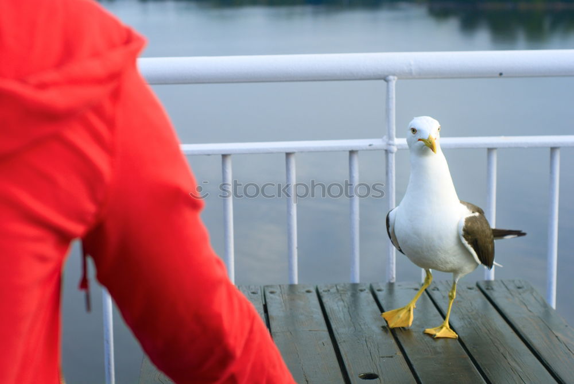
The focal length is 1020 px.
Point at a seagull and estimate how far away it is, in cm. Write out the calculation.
Location: (438, 224)
Edge pixels: (426, 116), (446, 336)
Size in the image = √((446 - 426)² + (336 - 116)²) = 221 px
Actual size ≈ 41.1 cm
Depth = focal length × actual size / size in the image = 1020 × 41.1 / 221 = 189.7 cm
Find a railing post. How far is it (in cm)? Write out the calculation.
Location: (391, 169)
Edge pixels: (390, 76), (391, 280)
Size in the image = √((391 - 390)² + (280 - 76)²) = 204 px
Actual size ≈ 43.6 cm
Depth = focal length × actual size / size in the image = 1020 × 43.6 / 204 = 218.0 cm
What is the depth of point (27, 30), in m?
0.966
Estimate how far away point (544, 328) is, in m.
1.883
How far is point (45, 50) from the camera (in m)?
0.965
